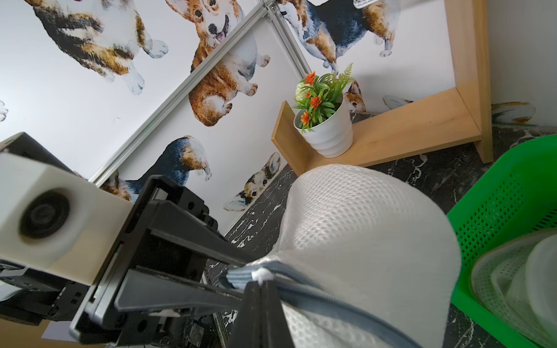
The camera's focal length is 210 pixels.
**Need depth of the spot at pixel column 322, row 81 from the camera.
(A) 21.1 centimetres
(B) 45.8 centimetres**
B

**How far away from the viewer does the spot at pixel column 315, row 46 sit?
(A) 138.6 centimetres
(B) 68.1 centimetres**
B

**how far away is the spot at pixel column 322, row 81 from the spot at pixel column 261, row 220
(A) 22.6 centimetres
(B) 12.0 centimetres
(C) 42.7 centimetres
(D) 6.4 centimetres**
C

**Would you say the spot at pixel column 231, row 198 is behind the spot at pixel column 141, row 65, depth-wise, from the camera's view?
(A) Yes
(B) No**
A

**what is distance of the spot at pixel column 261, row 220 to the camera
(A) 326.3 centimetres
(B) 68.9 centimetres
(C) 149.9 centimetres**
B

